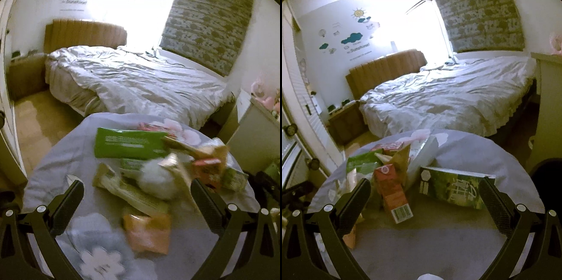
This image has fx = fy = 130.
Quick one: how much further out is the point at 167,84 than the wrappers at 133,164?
Relative to the camera, the point at 167,84 is deeper than the wrappers at 133,164 by 84.2 cm.
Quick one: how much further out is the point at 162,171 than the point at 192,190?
Relative to the camera, the point at 162,171 is deeper than the point at 192,190 by 8.5 cm.
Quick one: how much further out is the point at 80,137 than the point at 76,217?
Relative to the camera, the point at 80,137 is deeper than the point at 76,217 by 11.0 cm.
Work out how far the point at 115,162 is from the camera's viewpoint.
From the viewpoint of this photo, the point at 115,162 is 25.2 cm away.
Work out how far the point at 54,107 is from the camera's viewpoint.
From the lens, the point at 54,107 is about 118.2 cm away.
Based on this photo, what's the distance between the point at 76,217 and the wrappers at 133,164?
Going straight from the point at 76,217 to the wrappers at 133,164 covers 13.9 cm.
